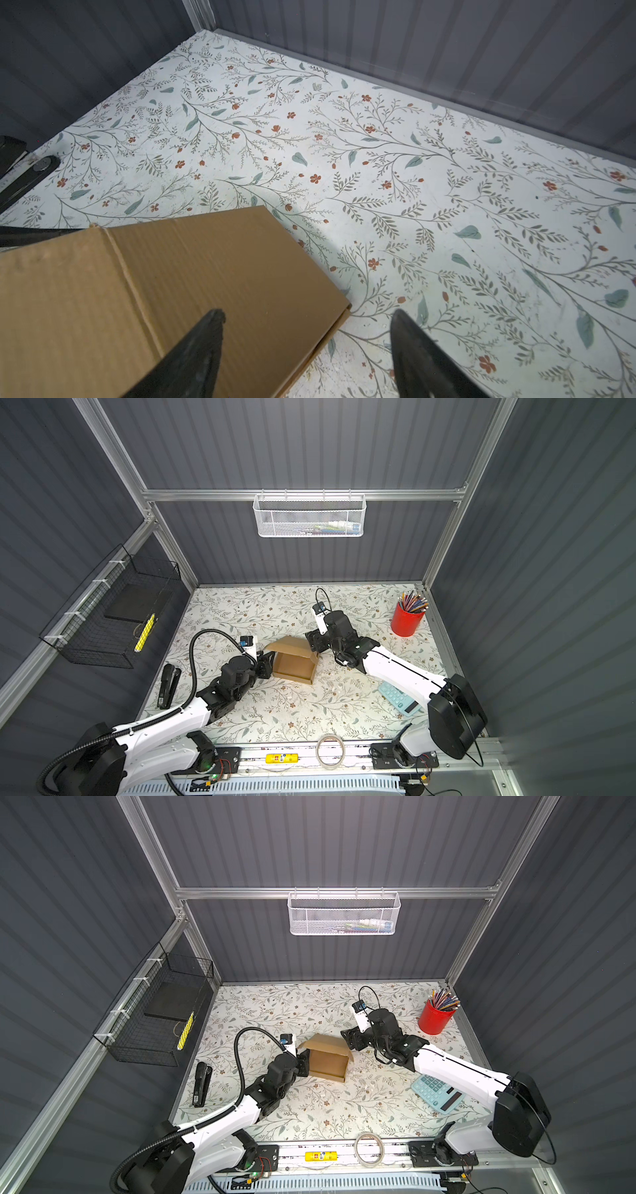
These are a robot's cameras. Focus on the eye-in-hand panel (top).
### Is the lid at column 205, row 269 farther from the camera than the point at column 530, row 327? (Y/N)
N

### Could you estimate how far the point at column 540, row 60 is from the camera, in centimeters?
Looks like 32.2 cm.

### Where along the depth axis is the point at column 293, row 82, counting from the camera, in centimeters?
About 46.6 cm from the camera.

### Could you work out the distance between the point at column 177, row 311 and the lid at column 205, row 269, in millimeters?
Estimated: 36 mm.

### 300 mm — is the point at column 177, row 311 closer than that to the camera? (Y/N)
Y

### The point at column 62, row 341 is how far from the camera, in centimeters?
About 11.4 cm.

